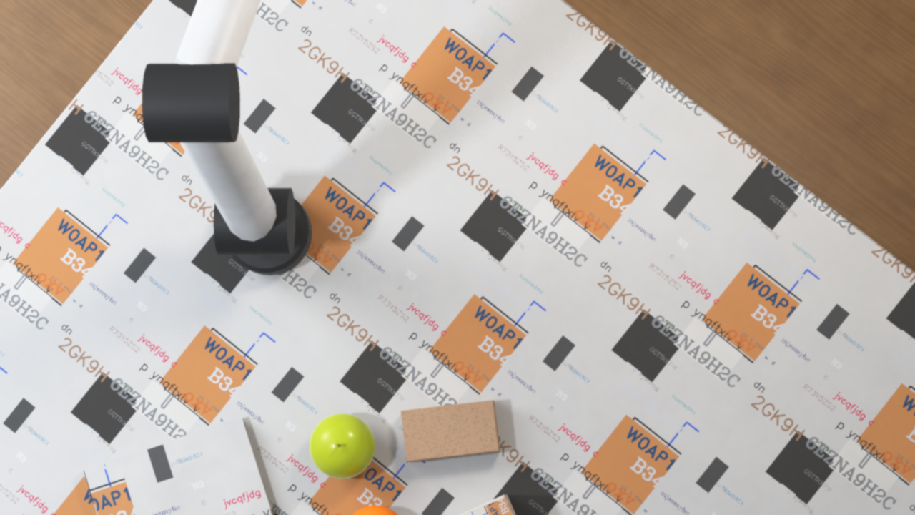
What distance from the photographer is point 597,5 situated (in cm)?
297.4

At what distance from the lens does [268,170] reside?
7.669 ft

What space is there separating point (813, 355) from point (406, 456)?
0.390 meters

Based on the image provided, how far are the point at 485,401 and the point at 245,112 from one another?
359 millimetres

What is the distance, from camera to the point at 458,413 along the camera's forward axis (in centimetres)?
228.1

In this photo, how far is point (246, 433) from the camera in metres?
2.302

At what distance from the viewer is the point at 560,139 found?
7.625 ft

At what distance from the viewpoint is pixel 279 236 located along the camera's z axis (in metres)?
2.198

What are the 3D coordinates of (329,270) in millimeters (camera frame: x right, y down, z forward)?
(-121, 12, 2325)

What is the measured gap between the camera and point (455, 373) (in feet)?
7.577

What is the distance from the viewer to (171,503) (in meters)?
2.300

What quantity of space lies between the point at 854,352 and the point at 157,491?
662 mm

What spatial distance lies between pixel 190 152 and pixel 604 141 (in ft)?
1.695

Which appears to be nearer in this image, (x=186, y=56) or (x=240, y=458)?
(x=186, y=56)

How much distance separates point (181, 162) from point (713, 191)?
1.656 feet

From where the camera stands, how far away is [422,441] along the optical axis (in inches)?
89.77

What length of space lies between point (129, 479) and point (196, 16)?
57.3cm

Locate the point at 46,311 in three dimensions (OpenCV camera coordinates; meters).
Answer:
(-0.390, 0.051, 2.337)

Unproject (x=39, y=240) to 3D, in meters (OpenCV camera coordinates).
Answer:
(-0.397, -0.016, 2.344)

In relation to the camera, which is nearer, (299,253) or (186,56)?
(186,56)

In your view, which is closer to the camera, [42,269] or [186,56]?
[186,56]
